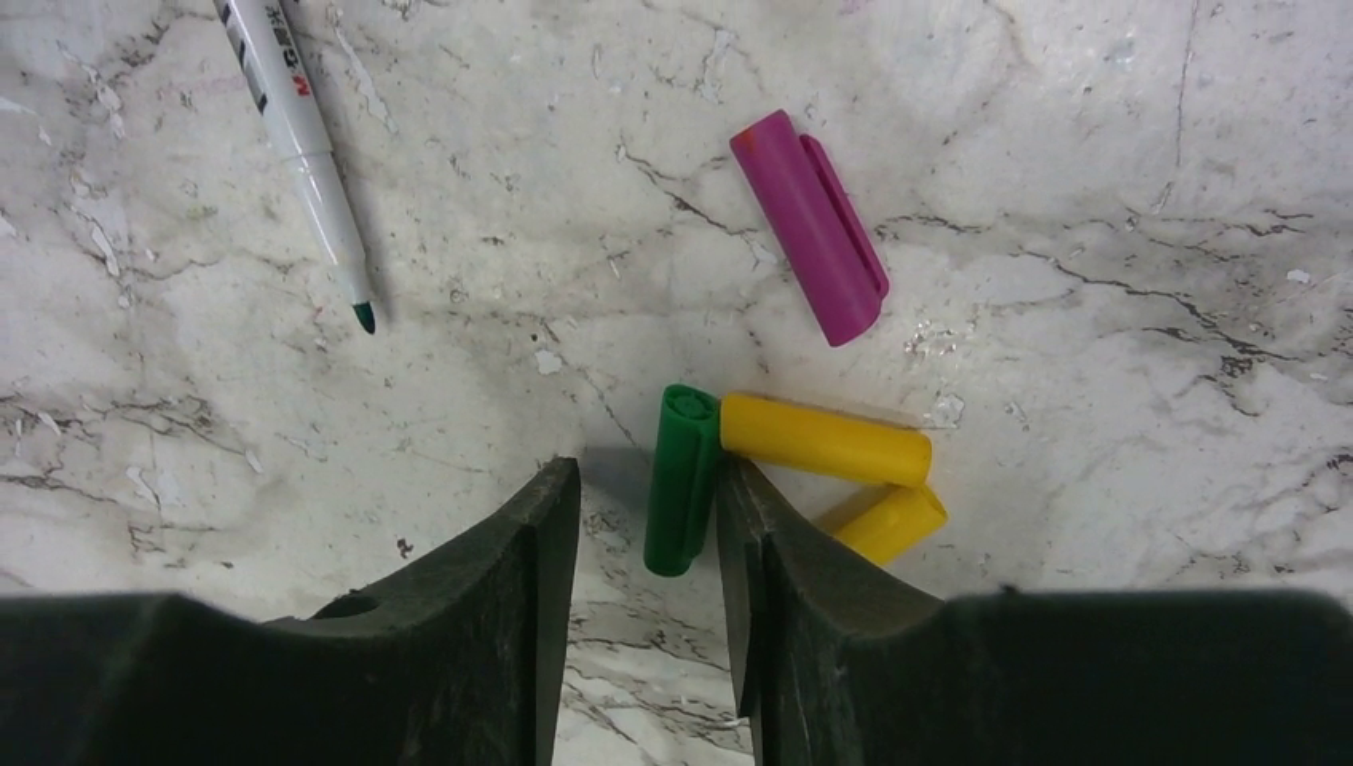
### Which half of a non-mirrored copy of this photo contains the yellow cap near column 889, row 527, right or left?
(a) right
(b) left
a

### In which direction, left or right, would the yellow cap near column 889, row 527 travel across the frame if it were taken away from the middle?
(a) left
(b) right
b

